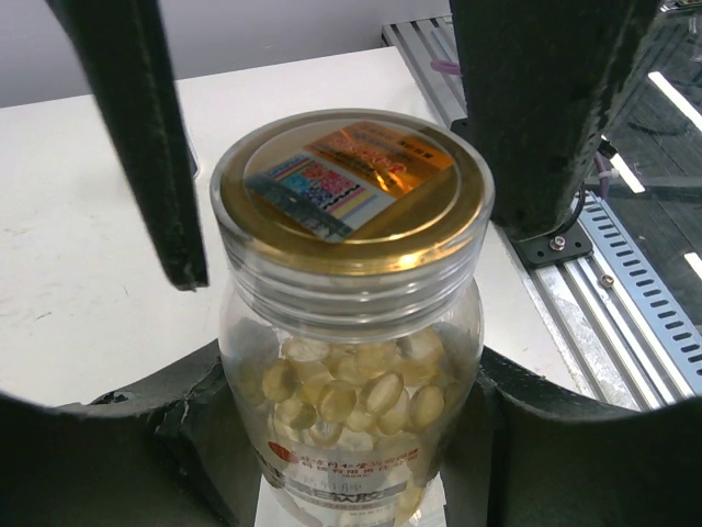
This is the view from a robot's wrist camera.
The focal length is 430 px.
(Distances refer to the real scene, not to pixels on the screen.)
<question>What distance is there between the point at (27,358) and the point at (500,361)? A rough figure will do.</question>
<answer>Around 390mm.</answer>
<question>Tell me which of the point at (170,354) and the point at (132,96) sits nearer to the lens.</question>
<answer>The point at (132,96) is nearer the lens.</answer>
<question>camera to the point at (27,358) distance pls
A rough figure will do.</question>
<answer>Maybe 345mm.</answer>
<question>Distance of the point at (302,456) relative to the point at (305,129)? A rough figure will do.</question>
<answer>Close to 57mm.</answer>
